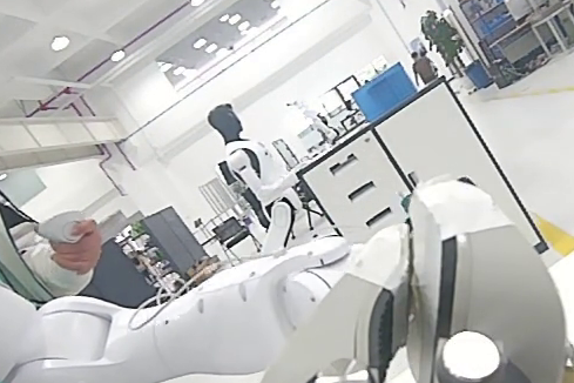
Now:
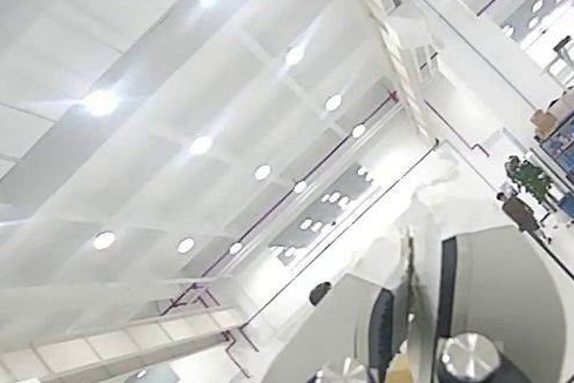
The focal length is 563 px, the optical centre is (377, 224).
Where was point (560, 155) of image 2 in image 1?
[477, 20]
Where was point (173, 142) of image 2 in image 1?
out of view
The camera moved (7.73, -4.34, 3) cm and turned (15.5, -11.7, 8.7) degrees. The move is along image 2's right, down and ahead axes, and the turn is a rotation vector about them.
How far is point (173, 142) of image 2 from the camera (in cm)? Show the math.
Match in image 1: out of view, so can't triangulate
Estimated depth ≈ 518.8 cm
